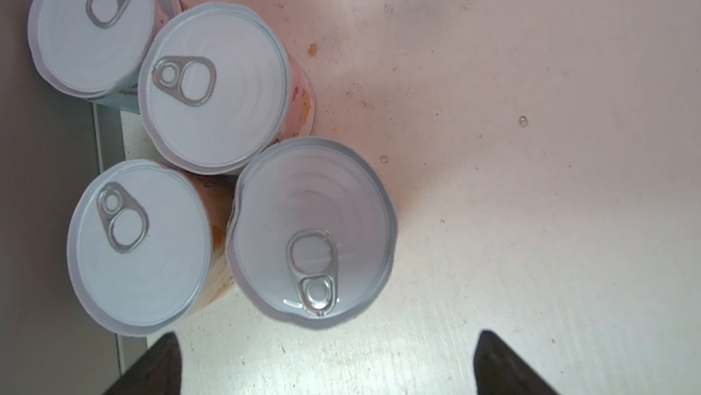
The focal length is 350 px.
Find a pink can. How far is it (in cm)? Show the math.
Position in the image: (225, 95)
Endpoints: (145, 127), (286, 52)
Span in the image = sqrt((286 - 145)**2 + (127 - 52)**2) = 160 px
Actual span ~ 7.5 cm
Depth = focal length * actual span / span in the image = 350 * 7.5 / 160 = 16.4 cm
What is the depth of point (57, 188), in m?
0.19
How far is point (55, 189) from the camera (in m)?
0.19
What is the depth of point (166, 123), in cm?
16.6
